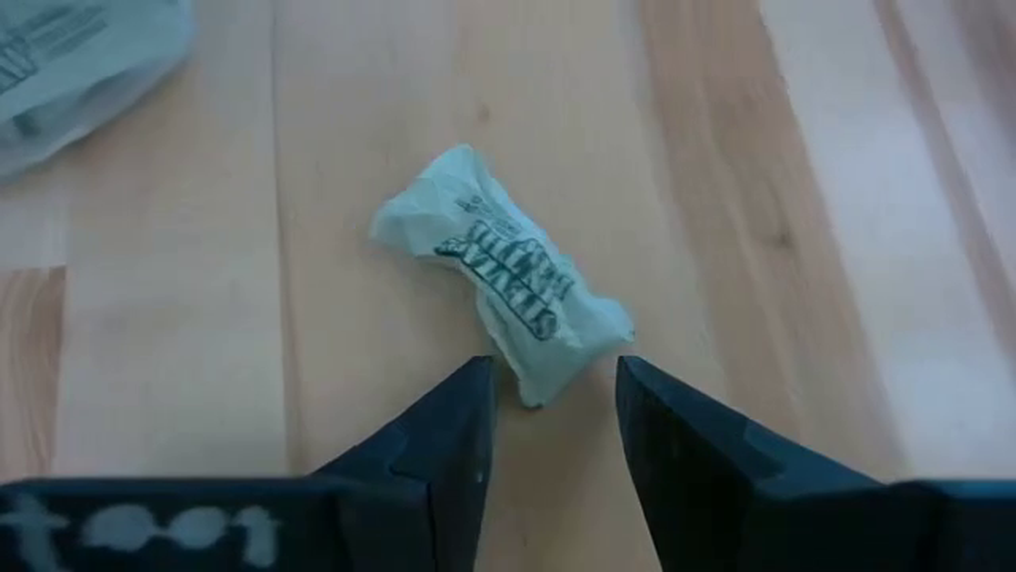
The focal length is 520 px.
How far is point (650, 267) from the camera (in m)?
0.11
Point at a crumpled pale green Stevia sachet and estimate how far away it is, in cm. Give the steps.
Position in the image: (507, 274)
Endpoints: (414, 178), (583, 367)
Apparent size = sqrt((583 - 414)^2 + (367 - 178)^2) = 254 px
True size ≈ 5.1 cm
Depth = focal length * true size / apparent size = 520 * 5.1 / 254 = 10.4 cm
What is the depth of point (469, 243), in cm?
10.2
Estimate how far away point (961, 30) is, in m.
0.14
